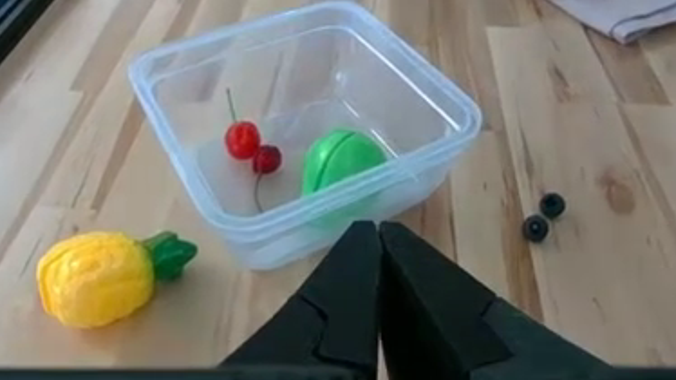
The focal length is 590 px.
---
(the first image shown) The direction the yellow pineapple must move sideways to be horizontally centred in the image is right.
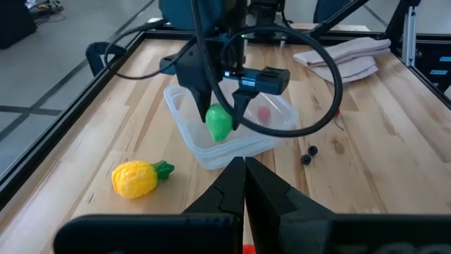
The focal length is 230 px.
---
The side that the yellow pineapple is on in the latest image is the left.
